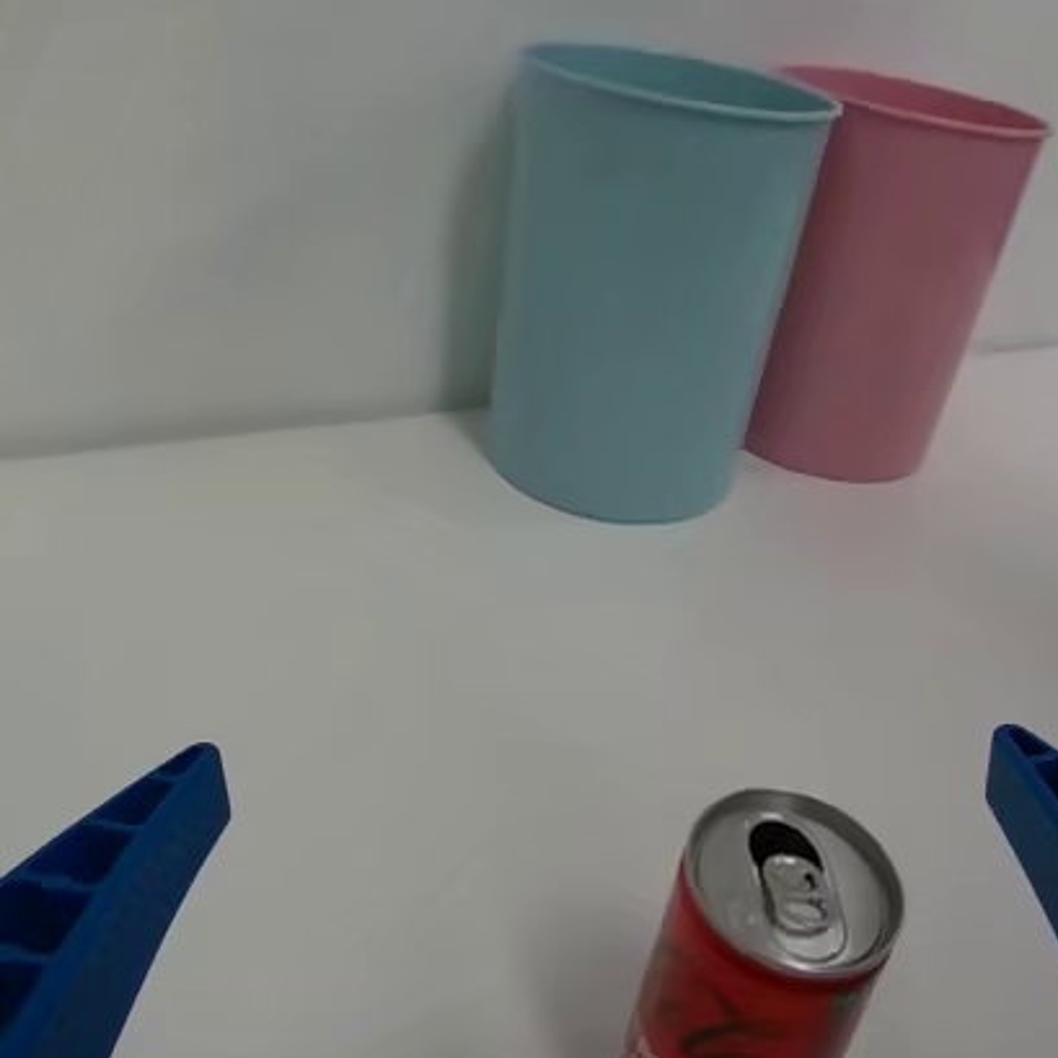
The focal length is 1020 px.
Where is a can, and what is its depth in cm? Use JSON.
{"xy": [756, 1036], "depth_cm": 22.8}
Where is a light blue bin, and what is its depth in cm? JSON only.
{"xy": [645, 283], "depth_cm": 49.2}
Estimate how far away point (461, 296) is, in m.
0.61
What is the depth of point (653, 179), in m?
0.47
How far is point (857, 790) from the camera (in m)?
0.41
